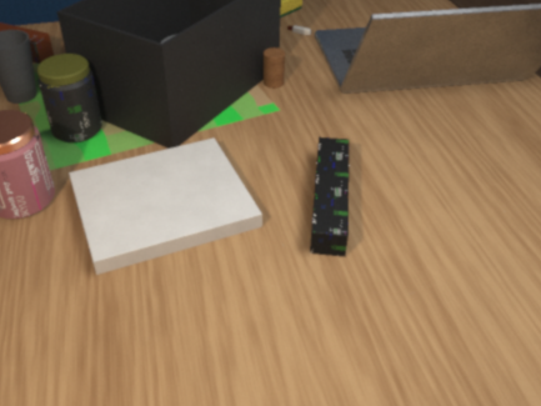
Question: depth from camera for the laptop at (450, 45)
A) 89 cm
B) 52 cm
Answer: A

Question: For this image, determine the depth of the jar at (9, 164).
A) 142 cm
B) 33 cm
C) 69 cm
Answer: C

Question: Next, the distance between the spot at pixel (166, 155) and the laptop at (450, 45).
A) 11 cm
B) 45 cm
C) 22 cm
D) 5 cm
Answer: B

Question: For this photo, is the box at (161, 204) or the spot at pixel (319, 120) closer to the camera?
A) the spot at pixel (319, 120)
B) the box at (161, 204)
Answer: B

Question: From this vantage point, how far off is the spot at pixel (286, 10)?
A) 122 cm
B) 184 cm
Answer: A

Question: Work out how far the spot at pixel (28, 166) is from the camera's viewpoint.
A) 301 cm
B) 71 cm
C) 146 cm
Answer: B

